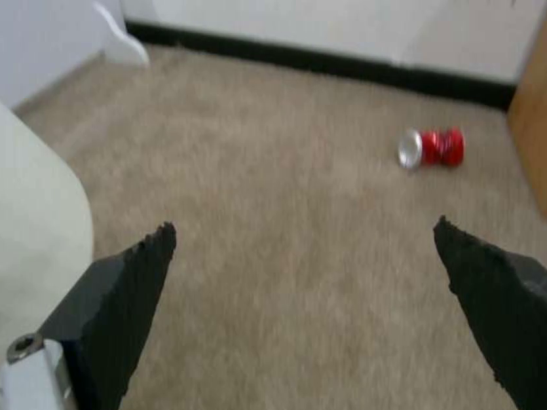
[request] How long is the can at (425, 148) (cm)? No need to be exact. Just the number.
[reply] 12
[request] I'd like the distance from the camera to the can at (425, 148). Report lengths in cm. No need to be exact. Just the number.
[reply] 61
